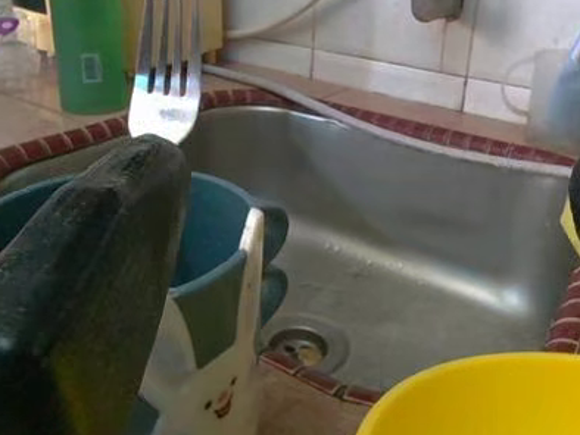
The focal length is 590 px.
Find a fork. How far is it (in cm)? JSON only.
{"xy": [167, 88], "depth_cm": 21.4}
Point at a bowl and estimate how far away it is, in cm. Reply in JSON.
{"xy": [524, 401], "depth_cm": 17.0}
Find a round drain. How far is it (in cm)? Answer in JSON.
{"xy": [305, 338], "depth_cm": 51.6}
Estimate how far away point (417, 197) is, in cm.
56.8
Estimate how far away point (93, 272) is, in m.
0.06
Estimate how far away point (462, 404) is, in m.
0.17
